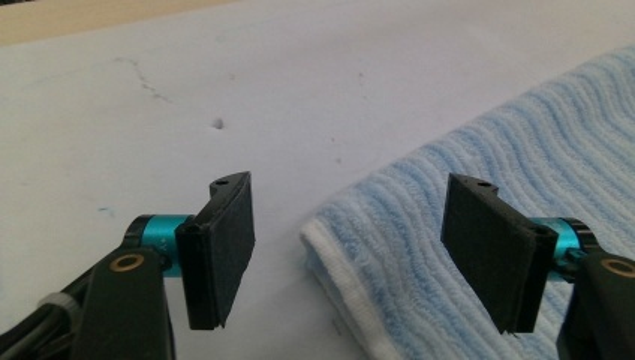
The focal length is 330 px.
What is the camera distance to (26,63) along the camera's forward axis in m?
0.160

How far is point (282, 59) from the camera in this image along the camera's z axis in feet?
0.606

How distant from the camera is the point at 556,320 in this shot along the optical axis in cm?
12.2

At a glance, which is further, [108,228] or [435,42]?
[435,42]

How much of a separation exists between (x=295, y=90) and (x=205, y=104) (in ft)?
0.152

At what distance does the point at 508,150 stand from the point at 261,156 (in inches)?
4.47

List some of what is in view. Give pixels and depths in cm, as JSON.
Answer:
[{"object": "towel", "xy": [523, 164], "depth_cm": 15.4}]

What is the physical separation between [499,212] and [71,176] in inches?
6.03

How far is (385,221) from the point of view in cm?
12.0

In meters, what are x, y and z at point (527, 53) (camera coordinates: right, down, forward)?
(0.143, -0.086, 0.219)

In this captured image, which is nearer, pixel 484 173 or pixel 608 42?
pixel 484 173

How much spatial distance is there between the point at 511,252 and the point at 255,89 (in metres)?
0.139

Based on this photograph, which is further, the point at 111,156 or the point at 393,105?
the point at 393,105

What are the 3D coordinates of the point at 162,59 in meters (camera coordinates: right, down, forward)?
(-0.083, -0.065, 0.173)

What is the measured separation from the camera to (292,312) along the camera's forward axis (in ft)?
0.371

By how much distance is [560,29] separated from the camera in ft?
0.795

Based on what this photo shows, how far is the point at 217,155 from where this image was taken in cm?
14.4

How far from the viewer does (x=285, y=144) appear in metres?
0.152
